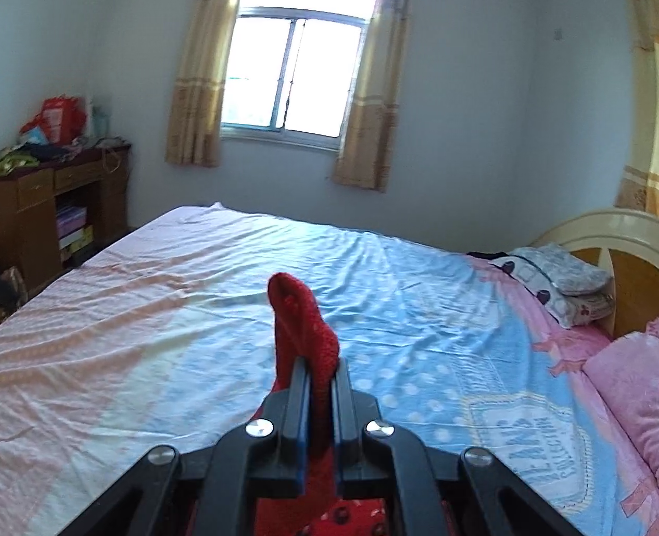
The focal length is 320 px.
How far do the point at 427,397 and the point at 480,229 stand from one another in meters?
1.863

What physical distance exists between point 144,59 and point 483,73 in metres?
2.355

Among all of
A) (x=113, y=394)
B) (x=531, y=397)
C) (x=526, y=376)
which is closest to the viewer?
(x=113, y=394)

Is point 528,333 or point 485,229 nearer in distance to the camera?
point 528,333

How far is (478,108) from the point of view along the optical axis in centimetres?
179.7

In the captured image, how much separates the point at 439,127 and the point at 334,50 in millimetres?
861

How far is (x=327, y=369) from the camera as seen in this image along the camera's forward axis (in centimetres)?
10.8

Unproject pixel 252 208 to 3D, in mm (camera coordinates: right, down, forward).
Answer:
(-515, -401, 2071)

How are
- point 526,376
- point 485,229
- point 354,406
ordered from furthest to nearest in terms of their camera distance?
point 485,229 > point 526,376 > point 354,406

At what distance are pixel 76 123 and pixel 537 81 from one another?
3160 mm

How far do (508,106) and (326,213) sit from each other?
153.7 centimetres

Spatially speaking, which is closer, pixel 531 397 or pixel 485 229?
pixel 531 397

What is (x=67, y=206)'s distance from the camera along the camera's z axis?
1.453m

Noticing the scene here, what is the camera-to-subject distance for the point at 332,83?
1855 millimetres

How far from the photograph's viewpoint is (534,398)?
1.759 feet

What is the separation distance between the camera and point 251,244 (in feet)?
3.255

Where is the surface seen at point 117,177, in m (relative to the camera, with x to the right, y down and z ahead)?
(-1.448, -0.647, 1.780)

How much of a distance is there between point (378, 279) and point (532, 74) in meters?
2.093

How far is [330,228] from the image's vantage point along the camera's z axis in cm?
135.0

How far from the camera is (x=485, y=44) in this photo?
1625mm

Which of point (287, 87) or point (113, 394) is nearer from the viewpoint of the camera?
point (113, 394)

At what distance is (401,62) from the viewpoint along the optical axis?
1650 millimetres

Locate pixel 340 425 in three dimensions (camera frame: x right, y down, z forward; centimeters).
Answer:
(0.3, 4.3, 7.9)
